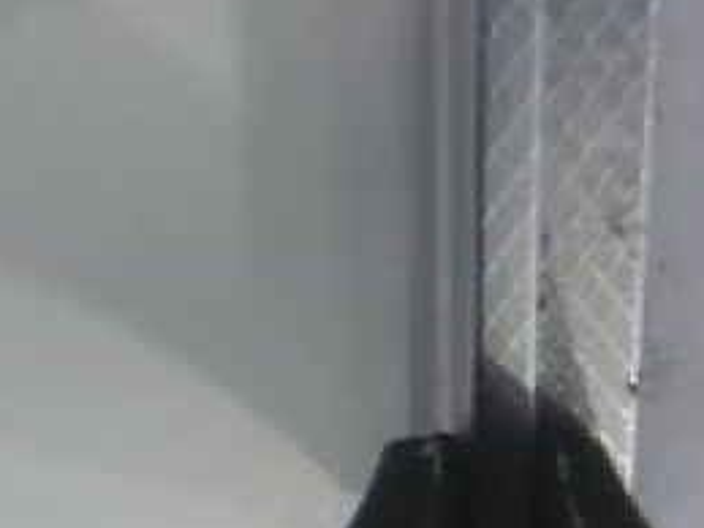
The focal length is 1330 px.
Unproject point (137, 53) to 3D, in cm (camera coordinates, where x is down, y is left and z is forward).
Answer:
(-1.7, 1.7, 10.9)

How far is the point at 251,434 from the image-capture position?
12.5 cm

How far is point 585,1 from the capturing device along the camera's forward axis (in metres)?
0.104

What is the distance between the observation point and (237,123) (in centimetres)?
11.3

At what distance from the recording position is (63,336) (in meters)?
0.118

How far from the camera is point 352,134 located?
115mm

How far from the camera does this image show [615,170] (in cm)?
10.9

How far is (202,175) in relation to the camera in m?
0.114

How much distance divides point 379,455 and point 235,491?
1.4 cm

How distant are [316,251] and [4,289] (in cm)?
2.6

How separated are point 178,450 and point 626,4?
5.7 centimetres

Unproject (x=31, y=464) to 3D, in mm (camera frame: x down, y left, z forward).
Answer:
(17, 28, 122)

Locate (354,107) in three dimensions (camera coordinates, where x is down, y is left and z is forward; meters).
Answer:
(-0.013, 0.000, 0.114)

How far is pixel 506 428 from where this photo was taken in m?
0.115

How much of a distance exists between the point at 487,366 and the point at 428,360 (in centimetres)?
1.2

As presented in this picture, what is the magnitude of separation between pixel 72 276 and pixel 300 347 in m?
0.021

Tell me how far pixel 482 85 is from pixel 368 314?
2.7 centimetres

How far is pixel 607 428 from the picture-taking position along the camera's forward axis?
0.118 meters
